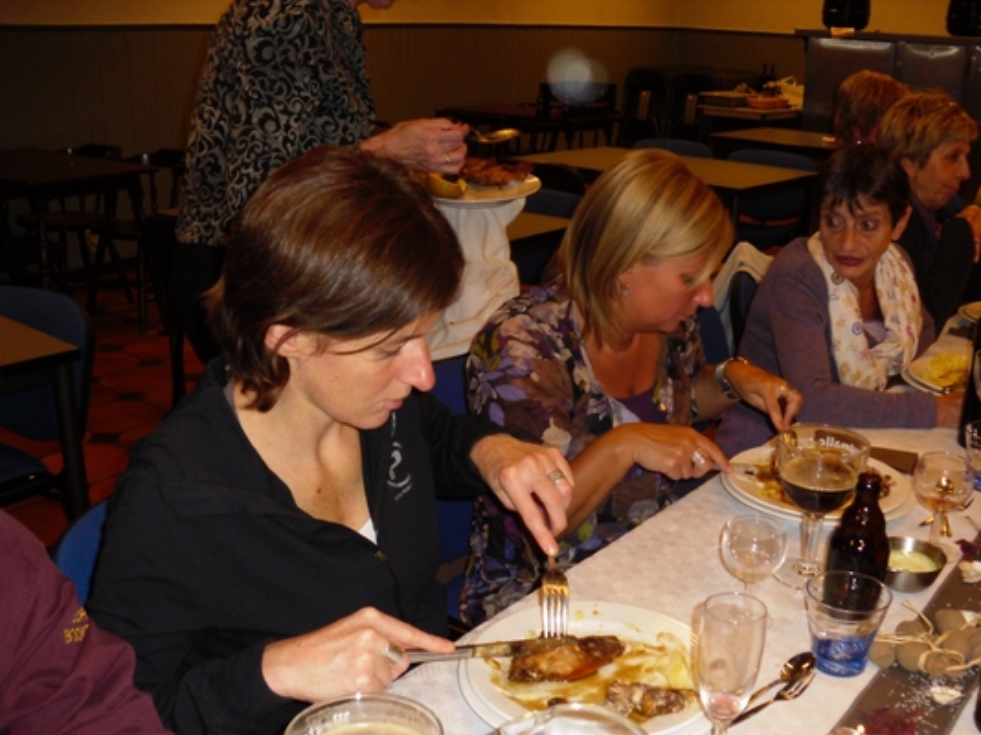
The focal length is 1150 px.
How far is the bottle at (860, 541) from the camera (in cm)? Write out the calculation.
Edges: (866, 471), (853, 610)
True span ≈ 16.4 cm
Span in the image = √((866 − 853)² + (610 − 471)²) = 140 px
Depth = focal length × true span / span in the image = 1150 × 16.4 / 140 = 134.7 cm
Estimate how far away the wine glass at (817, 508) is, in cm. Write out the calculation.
Edges: (805, 426), (799, 587)
True span ≈ 19.4 cm
Span in the image = √((805 − 799)² + (587 − 426)²) = 161 px
Depth = focal length × true span / span in the image = 1150 × 19.4 / 161 = 138.6 cm
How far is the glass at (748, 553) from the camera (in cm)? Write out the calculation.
Edges: (750, 514), (750, 592)
True span ≈ 8.7 cm
Span in the image = 592 − 514 = 78 px
Depth = focal length × true span / span in the image = 1150 × 8.7 / 78 = 128.3 cm
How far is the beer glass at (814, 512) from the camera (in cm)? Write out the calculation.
Edges: (810, 427), (798, 587)
True span ≈ 19.3 cm
Span in the image = √((810 − 798)² + (587 − 427)²) = 160 px
Depth = focal length × true span / span in the image = 1150 × 19.3 / 160 = 138.7 cm
